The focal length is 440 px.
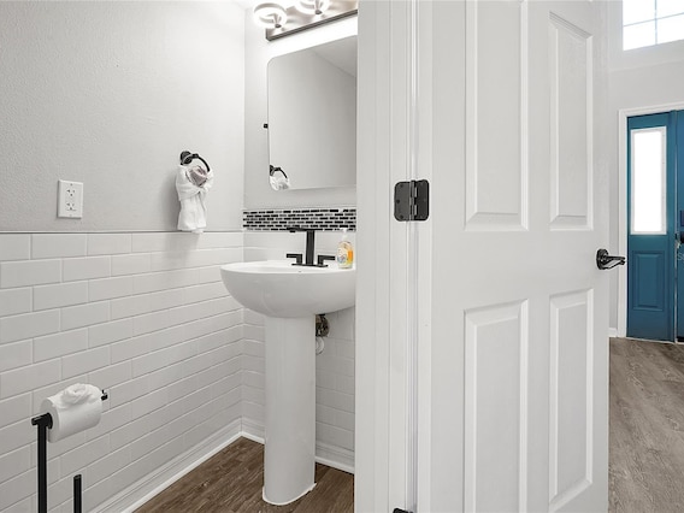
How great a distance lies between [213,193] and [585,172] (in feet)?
4.87

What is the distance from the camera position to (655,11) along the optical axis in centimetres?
405

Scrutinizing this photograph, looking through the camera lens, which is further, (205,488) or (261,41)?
(261,41)

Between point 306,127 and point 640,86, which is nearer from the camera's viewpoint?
point 306,127

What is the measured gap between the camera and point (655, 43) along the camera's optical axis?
3993 millimetres

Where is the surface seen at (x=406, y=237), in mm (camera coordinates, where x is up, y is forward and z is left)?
(39, 915, -135)

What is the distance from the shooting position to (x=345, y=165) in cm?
190

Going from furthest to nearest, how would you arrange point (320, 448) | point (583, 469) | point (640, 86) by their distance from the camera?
point (640, 86) > point (320, 448) > point (583, 469)

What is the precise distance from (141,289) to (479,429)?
1273 millimetres

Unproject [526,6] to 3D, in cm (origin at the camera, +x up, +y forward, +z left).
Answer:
(63, 111, -47)

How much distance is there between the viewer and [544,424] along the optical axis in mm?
1176

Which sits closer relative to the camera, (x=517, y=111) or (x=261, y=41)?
(x=517, y=111)

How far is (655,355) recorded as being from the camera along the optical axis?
3.55m

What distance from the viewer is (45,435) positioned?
3.71 feet

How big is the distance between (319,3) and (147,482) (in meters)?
2.12

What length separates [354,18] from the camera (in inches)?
75.3

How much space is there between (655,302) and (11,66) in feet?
15.7

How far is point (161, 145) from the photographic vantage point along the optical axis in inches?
67.7

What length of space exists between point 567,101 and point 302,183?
3.69 feet

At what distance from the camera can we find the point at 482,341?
3.33 feet

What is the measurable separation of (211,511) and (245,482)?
21 cm

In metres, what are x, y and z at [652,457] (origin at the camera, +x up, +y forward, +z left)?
(-0.89, 1.96, -1.38)

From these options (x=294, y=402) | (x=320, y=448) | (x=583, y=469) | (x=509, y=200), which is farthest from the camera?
(x=320, y=448)
